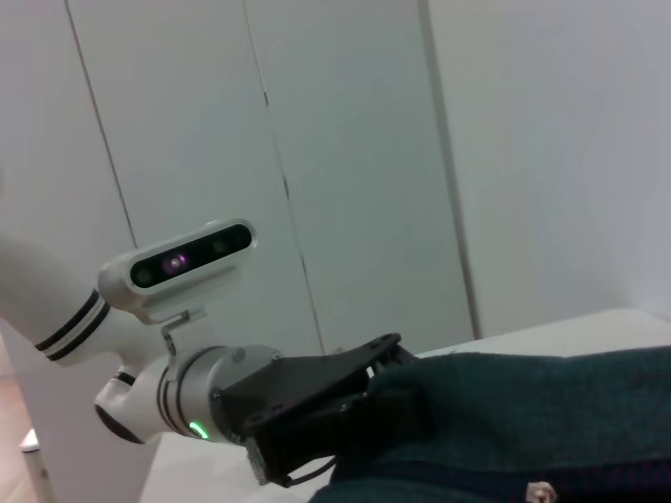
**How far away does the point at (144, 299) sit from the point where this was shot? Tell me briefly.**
I'd estimate 367 mm.

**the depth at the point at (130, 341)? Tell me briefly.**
Looks like 462 mm.

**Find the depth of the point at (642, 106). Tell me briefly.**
Roughly 638 mm from the viewpoint.

